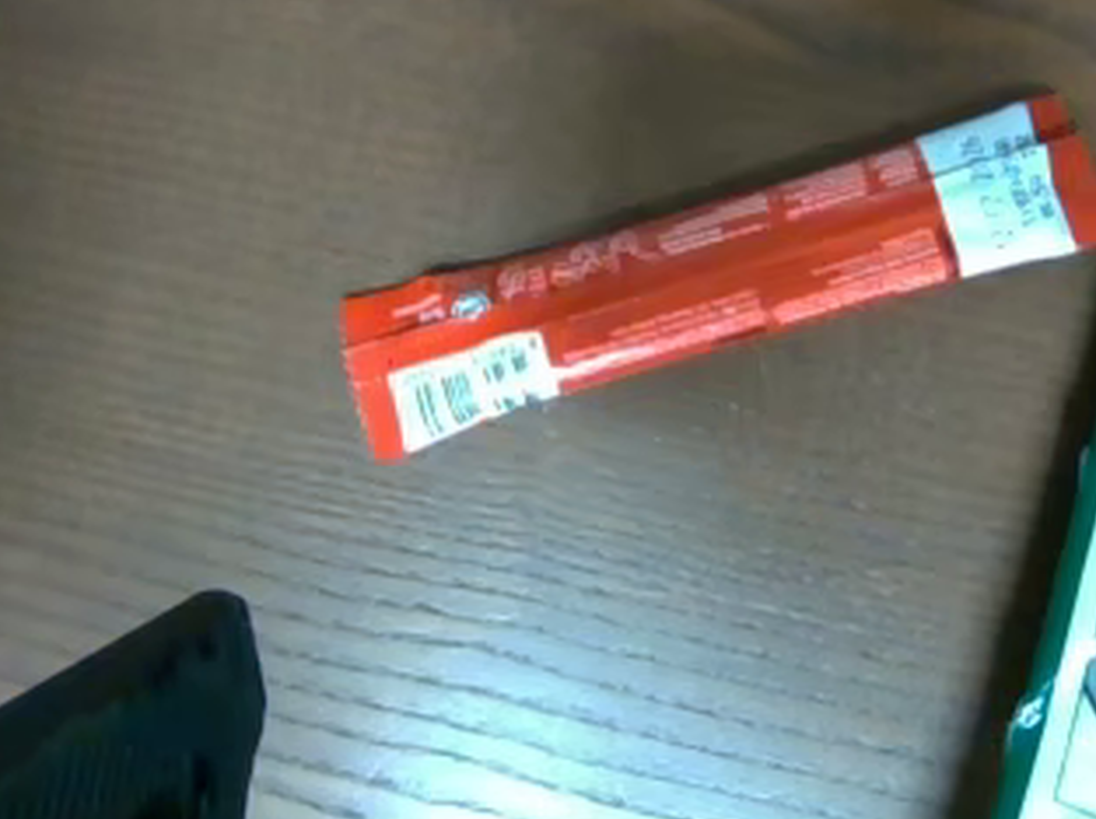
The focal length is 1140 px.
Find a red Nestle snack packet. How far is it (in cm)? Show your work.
Position in the image: (495, 337)
Opposite edges: (351, 383), (1092, 160)
Apparent size = √((1092 - 351)² + (383 - 160)²) = 774 px
Actual size ≈ 15.8 cm
Depth = focal length × actual size / apparent size = 1140 × 15.8 / 774 = 23.3 cm
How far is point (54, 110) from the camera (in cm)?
24.0
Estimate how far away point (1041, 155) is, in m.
0.233
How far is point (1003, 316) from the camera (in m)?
0.238
